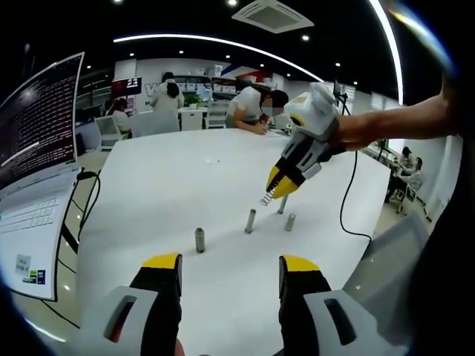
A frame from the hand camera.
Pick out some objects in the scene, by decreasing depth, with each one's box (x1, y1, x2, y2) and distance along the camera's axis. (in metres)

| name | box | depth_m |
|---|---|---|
| white chair | [205, 101, 230, 129] | 3.006 |
| white chair | [181, 110, 203, 131] | 2.773 |
| white chair | [95, 116, 124, 151] | 1.655 |
| white chair | [129, 111, 180, 138] | 1.024 |
| metal cylinder | [285, 214, 296, 231] | 0.339 |
| metal cylinder | [245, 209, 256, 234] | 0.315 |
| metal cylinder | [195, 228, 205, 253] | 0.240 |

